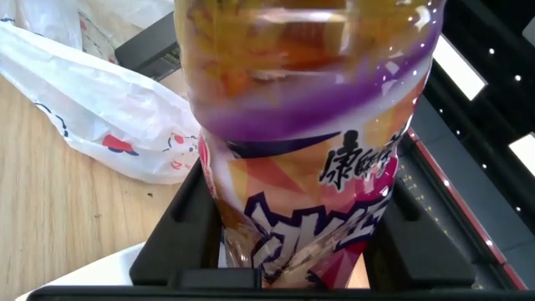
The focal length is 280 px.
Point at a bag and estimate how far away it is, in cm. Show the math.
Pixel: (121, 118)
Opposite edges: (66, 141), (109, 63)
Size in pixels = √((109 − 66)² + (141 − 63)²) = 89 px
Real size ≈ 6.4 cm
Depth = focal length × real size / size in pixels = 280 × 6.4 / 89 = 20.1 cm
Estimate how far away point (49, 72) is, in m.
0.18
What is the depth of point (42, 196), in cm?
16.6
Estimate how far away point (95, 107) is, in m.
0.20
